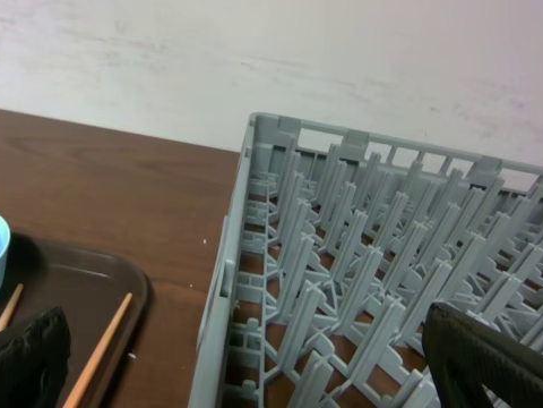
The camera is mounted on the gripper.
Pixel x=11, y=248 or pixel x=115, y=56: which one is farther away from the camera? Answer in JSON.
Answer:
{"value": "pixel x=115, y=56"}
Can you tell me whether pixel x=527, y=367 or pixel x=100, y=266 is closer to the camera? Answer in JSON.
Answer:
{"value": "pixel x=527, y=367"}
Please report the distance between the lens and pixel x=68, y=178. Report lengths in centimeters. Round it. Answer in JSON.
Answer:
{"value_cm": 44}
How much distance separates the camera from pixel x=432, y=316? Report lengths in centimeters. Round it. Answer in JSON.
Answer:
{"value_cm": 10}
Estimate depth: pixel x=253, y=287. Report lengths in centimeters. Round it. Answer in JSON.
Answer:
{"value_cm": 32}
